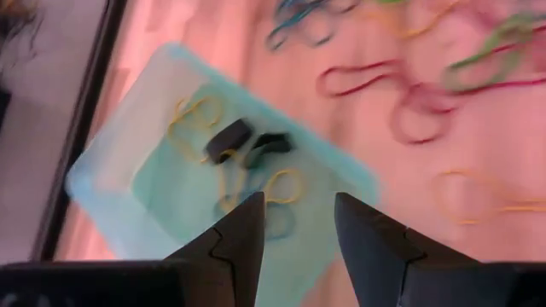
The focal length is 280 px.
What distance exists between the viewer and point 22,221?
1675 millimetres

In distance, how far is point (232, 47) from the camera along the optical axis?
0.331m

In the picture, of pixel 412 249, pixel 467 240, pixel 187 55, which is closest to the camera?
pixel 412 249

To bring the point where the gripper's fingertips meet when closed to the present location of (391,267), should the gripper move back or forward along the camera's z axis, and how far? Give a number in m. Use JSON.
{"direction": "back", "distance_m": 0.045}

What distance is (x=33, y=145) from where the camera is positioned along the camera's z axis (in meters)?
1.800

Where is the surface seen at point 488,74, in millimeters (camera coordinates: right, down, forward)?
(178, -68, 229)

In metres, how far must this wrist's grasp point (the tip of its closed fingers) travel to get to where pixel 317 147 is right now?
0.161

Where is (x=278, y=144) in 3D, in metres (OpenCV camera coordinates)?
(0.003, -0.011, 0.263)

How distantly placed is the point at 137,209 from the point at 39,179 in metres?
1.908

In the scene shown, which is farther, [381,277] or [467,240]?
[467,240]

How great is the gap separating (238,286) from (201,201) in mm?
246

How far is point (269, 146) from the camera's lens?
26.5cm

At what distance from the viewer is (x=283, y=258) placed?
25.3cm

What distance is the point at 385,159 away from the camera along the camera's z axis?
243 millimetres

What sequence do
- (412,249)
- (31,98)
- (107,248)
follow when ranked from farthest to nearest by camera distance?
(31,98), (107,248), (412,249)

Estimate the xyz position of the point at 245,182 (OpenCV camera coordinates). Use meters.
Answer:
(-0.031, 0.027, 0.284)

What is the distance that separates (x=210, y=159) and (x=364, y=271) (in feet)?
0.750

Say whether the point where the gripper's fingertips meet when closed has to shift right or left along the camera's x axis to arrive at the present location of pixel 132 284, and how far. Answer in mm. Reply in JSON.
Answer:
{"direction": "left", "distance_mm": 28}

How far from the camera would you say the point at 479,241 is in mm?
207

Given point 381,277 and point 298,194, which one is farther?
point 298,194

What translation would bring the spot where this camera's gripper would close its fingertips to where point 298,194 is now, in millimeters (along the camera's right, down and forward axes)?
(11, 18, 152)

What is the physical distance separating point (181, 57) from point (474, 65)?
0.919 feet

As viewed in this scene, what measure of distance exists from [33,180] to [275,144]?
2.117 m

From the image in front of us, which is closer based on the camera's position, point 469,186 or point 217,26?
point 469,186

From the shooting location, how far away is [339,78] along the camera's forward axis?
0.274 m

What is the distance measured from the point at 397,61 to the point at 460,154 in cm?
10.1

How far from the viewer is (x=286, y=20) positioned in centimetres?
31.3
